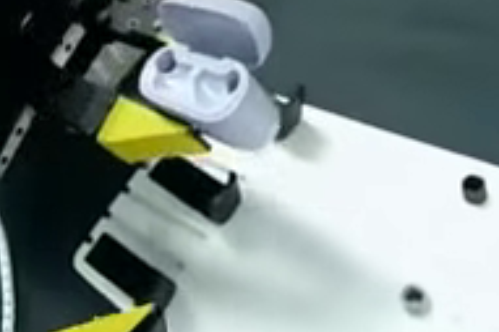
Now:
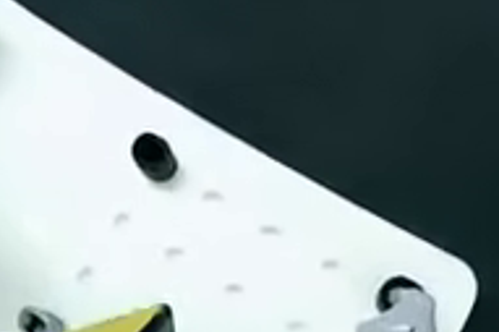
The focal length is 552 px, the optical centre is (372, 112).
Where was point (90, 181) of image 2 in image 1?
[431, 209]
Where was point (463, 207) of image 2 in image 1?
out of view
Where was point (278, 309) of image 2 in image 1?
out of view
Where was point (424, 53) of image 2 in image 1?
out of view
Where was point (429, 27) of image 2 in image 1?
out of view
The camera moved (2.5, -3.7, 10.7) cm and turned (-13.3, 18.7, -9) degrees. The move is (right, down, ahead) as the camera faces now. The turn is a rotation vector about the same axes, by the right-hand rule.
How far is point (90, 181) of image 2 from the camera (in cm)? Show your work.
Same point in image 1: (431, 209)
Lens distortion: too large to triangulate
Depth by eye ≈ 15.1 cm
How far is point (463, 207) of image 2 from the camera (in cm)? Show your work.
Same point in image 1: out of view, so can't triangulate
Depth by eye ≈ 16.9 cm
